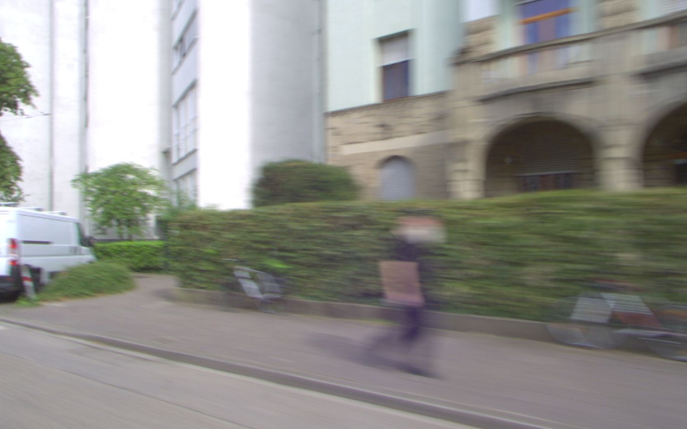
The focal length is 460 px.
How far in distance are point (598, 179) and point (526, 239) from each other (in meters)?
5.58

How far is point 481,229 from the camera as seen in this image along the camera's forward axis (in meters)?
6.62

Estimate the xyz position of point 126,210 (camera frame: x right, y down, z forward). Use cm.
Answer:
(-948, -16, 1997)

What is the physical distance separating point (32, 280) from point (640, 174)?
44.5 feet

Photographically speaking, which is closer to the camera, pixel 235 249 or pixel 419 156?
pixel 235 249

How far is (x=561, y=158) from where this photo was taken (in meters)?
11.3

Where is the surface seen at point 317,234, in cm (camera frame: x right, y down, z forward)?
(-46, 35, 817)

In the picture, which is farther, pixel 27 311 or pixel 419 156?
pixel 419 156

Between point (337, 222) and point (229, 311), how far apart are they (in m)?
2.66

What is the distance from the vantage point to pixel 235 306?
8.52 m

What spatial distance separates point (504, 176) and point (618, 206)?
19.5 feet

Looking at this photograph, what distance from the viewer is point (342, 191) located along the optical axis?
10137mm

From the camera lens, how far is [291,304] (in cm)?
835

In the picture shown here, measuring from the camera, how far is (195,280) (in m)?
10.0

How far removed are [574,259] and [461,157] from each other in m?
4.91

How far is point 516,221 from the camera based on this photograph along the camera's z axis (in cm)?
653

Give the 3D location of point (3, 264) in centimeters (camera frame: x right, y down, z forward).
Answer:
(-788, 111, 1049)

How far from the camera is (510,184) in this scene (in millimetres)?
11686

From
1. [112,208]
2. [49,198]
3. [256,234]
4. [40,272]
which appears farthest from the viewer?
[49,198]

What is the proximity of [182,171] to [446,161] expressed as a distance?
46.3 feet

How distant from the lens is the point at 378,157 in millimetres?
14369

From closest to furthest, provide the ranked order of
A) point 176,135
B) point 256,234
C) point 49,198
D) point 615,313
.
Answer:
point 615,313 → point 256,234 → point 176,135 → point 49,198

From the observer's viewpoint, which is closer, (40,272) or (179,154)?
(40,272)
